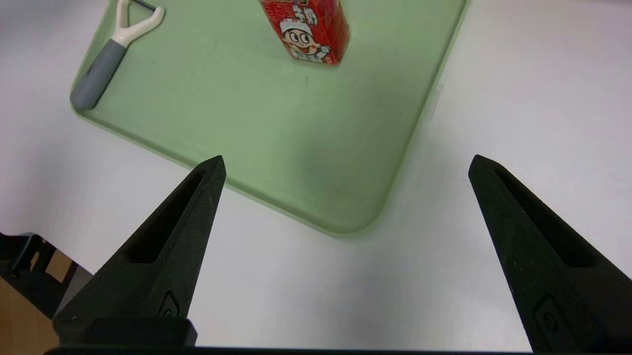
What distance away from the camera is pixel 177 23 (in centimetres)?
34.9

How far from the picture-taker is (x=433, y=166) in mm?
242

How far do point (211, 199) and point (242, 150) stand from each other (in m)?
0.195

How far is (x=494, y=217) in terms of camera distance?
9.7 cm

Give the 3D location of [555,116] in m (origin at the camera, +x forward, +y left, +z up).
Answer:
(0.222, -0.166, 0.044)

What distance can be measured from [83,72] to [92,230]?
196mm

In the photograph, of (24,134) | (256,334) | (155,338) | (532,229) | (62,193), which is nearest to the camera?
(155,338)

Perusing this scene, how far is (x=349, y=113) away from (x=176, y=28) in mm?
227

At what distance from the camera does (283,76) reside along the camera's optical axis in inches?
11.61

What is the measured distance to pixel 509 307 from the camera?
0.691ft

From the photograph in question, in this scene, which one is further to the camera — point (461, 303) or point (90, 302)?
point (461, 303)

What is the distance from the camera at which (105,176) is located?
0.346 meters

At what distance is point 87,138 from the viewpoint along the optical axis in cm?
36.5

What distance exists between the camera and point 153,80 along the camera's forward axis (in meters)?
0.345

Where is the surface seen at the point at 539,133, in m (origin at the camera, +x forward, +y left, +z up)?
(0.223, -0.156, 0.032)

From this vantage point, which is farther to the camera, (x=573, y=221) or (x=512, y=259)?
(x=573, y=221)

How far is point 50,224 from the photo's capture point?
0.359 m

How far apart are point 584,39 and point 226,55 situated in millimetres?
297

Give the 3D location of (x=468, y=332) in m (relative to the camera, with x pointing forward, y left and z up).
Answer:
(0.215, -0.102, -0.104)

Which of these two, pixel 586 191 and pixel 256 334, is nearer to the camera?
pixel 586 191

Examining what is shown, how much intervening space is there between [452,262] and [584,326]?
17.3cm

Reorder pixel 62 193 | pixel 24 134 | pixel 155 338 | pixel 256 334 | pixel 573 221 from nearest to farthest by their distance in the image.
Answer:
pixel 155 338 < pixel 573 221 < pixel 256 334 < pixel 62 193 < pixel 24 134

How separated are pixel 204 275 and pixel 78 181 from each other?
0.200 metres
